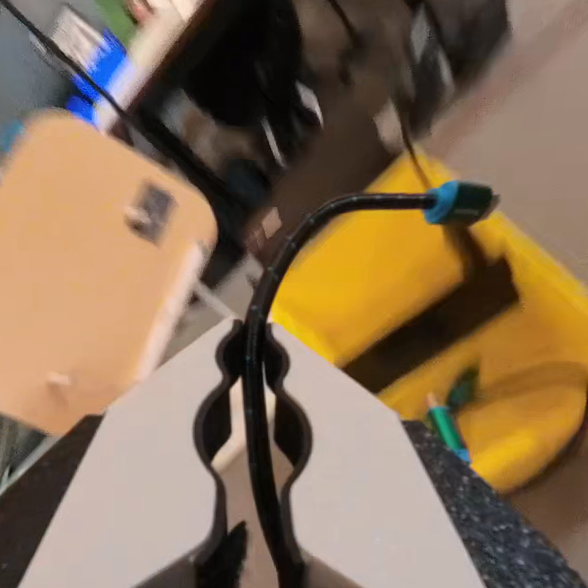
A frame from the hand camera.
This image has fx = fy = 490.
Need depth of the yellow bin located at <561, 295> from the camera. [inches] Approximately 13.2 in.
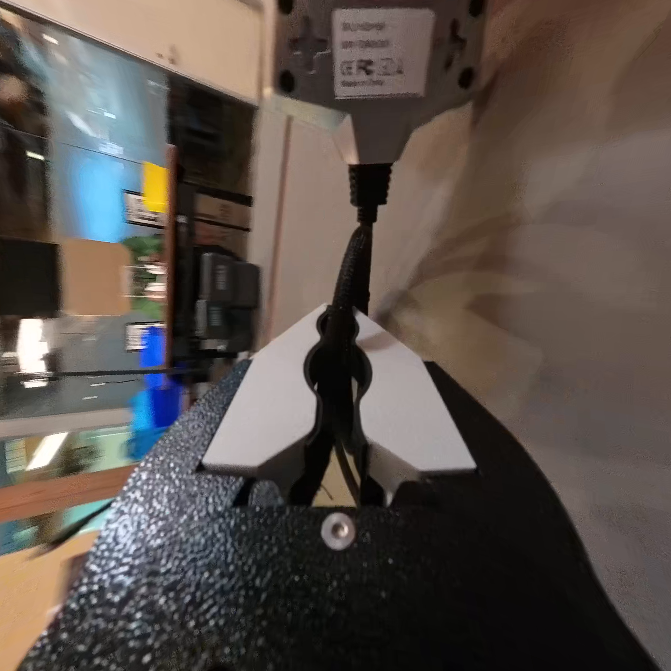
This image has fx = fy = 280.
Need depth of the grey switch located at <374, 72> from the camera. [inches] Approximately 4.1 in.
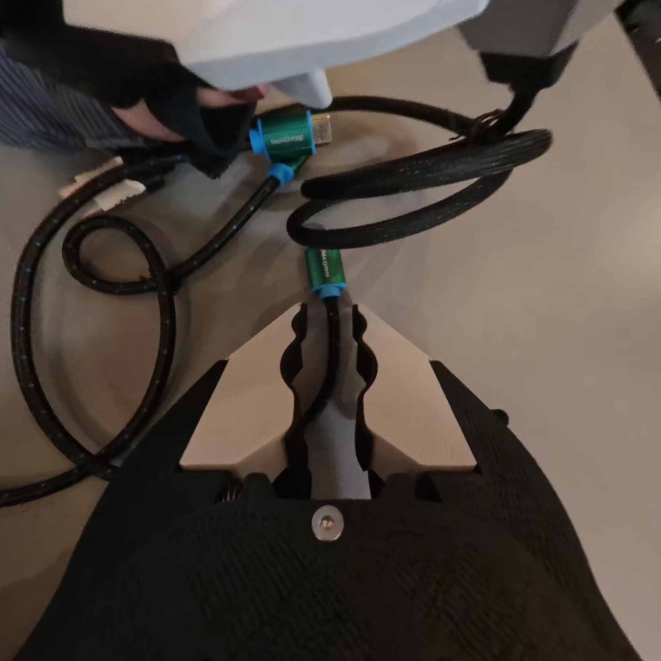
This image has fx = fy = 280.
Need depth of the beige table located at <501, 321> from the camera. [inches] Approximately 6.4 in.
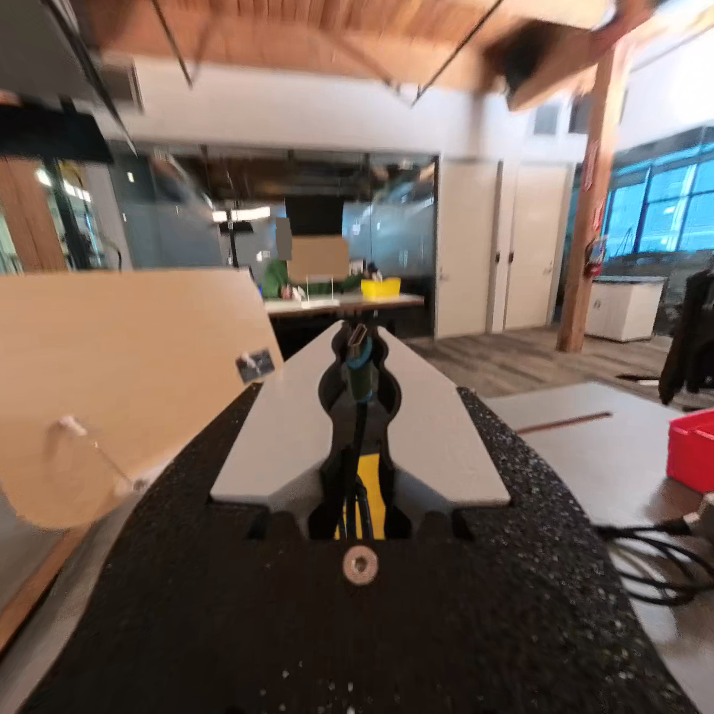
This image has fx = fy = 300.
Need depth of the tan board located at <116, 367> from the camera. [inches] Approximately 12.7 in.
